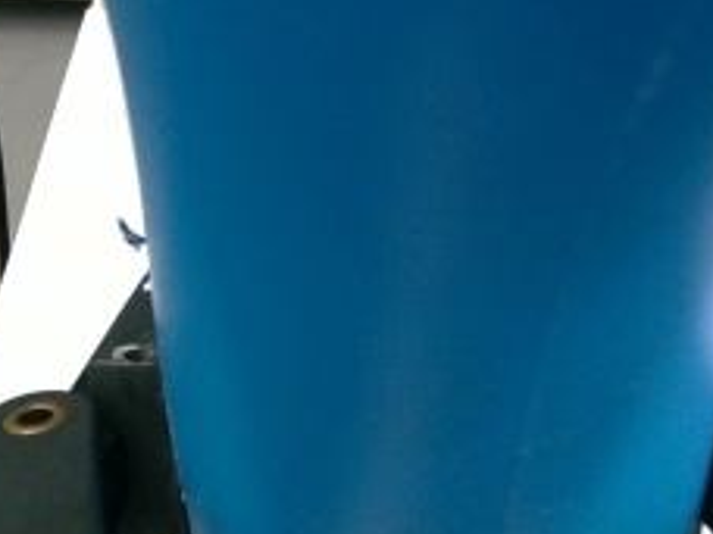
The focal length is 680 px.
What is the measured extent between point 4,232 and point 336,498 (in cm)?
52.5

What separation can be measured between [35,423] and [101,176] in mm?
307

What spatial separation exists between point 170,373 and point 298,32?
0.125ft

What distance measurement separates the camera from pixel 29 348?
271 millimetres

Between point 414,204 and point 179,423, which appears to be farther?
point 179,423

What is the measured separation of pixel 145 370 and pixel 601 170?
0.056 meters

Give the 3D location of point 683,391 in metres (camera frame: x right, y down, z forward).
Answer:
(0.027, 0.010, 0.058)

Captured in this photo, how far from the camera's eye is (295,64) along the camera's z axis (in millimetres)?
41

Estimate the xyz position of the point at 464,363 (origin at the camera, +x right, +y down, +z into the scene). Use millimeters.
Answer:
(8, 7, 51)

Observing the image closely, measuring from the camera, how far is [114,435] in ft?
0.252

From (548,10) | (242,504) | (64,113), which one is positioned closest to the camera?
(548,10)

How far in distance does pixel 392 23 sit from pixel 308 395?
0.030 meters

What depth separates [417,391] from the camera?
0.052 meters

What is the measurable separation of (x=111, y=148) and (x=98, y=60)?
106 millimetres

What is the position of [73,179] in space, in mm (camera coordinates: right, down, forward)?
(-151, -47, 352)

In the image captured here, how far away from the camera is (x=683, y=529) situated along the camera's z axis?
0.235 ft

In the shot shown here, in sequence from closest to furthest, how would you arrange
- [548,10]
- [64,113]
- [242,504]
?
[548,10] → [242,504] → [64,113]

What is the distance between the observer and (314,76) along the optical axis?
0.134ft

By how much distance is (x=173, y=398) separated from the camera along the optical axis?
67 millimetres

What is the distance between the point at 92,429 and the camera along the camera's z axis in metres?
0.070

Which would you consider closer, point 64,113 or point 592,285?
point 592,285

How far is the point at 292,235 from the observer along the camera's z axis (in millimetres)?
47

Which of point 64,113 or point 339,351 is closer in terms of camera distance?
point 339,351
